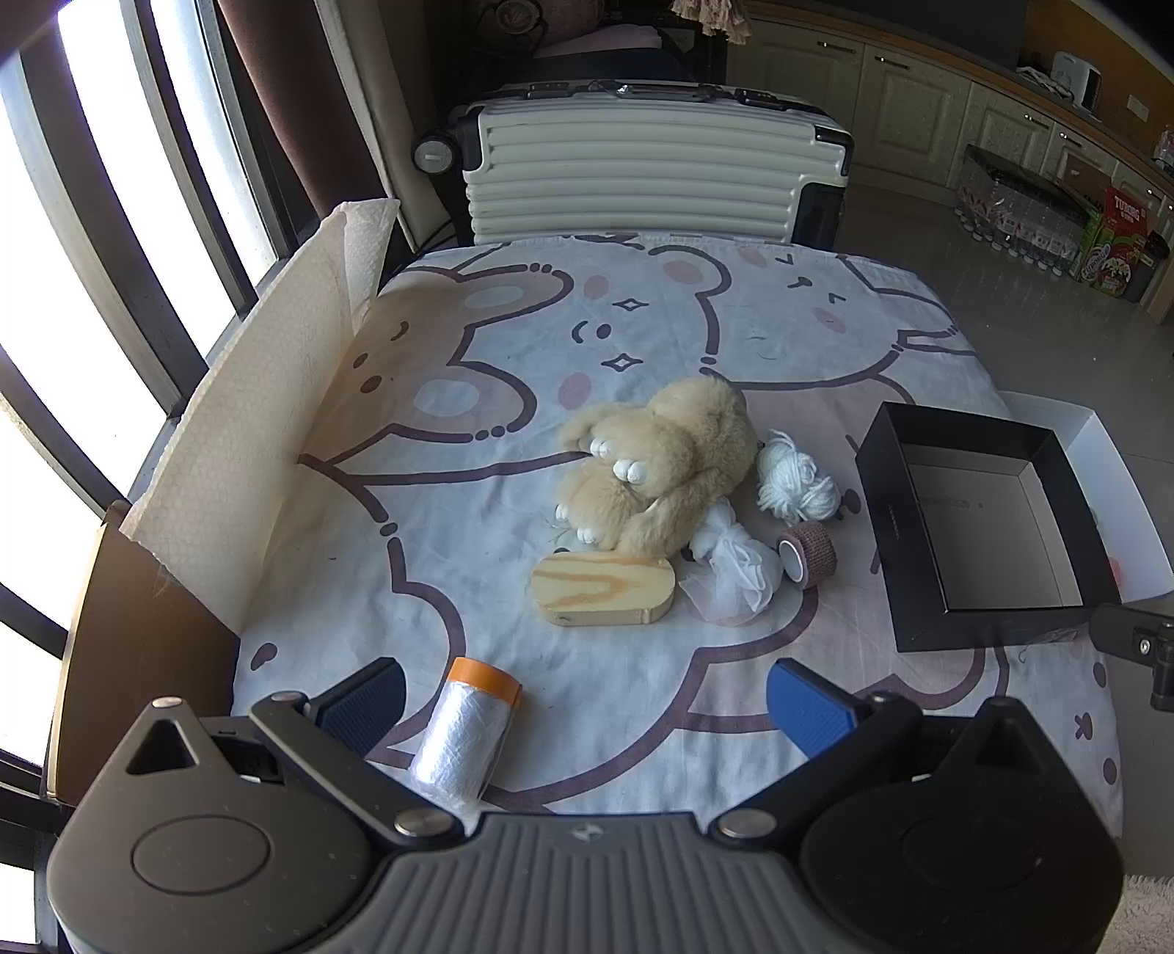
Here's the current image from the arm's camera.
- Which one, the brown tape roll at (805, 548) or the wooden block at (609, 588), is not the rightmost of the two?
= the wooden block
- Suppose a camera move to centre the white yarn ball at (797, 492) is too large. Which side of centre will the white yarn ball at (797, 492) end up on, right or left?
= left
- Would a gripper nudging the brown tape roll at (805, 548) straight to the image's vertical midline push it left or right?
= left
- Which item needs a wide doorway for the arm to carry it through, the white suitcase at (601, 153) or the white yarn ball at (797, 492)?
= the white suitcase
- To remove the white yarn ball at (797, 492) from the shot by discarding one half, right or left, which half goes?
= right
